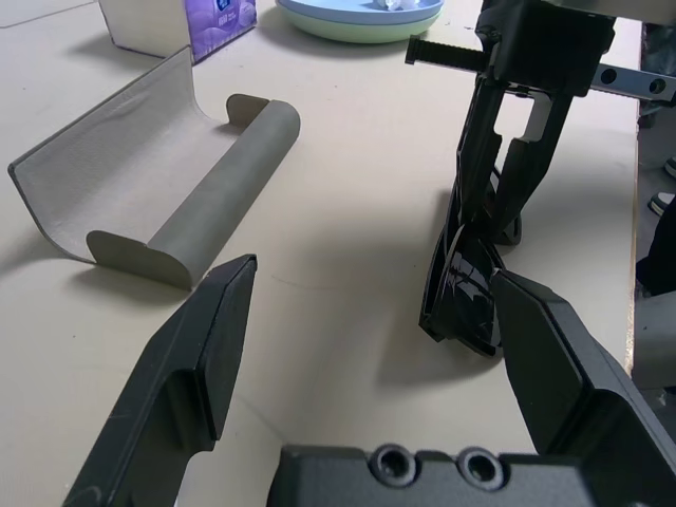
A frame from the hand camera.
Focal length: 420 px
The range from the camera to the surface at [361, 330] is 8.2 inches.
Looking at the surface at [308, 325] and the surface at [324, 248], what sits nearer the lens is the surface at [308, 325].
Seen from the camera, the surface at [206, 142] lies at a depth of 12.0 inches.
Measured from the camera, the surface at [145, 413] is 2.8 inches away.
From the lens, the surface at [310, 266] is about 9.2 inches away.
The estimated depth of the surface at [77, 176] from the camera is 8.7 inches.
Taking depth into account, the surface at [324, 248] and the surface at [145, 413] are 7.0 inches apart.
